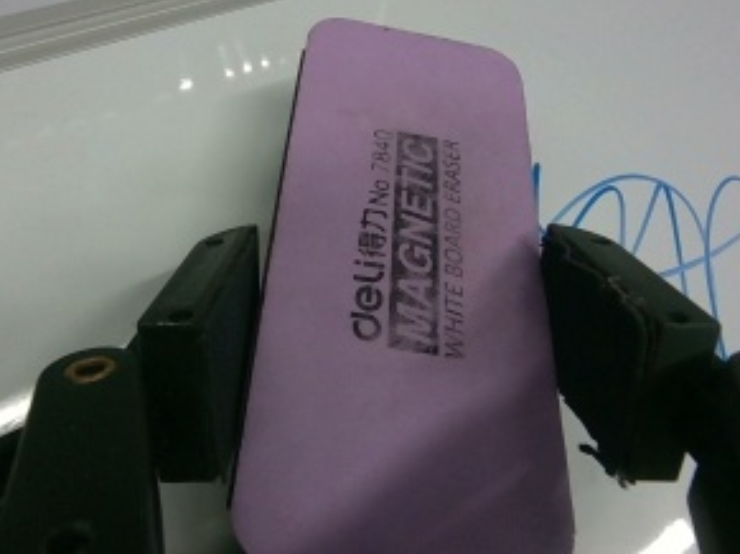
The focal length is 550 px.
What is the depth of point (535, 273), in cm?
9.3
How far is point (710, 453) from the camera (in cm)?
6.1
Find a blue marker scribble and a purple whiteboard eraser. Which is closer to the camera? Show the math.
Blue marker scribble: at (603, 194), depth ~ 15.4 cm
Purple whiteboard eraser: at (403, 453), depth ~ 7.6 cm
Comparison: 7.6 < 15.4
Answer: purple whiteboard eraser
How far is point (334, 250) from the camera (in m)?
0.089
